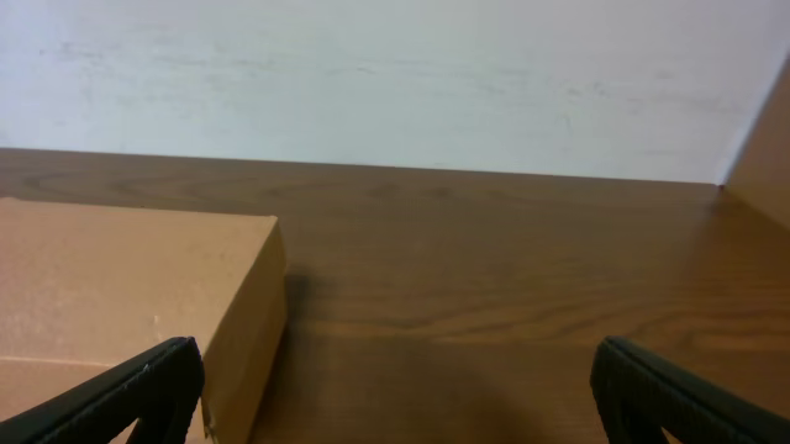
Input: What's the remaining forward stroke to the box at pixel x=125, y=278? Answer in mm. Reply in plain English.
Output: Approximately 104 millimetres.
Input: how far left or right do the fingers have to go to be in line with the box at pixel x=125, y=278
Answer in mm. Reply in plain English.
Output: Roughly 140 millimetres left for the box at pixel x=125, y=278.
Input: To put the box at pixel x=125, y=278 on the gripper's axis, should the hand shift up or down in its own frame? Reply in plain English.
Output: For pointing at the box at pixel x=125, y=278, the required vertical shift in the gripper's own frame is down.
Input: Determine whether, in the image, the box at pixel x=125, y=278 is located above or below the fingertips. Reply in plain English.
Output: The box at pixel x=125, y=278 appears above the fingertips in the image.
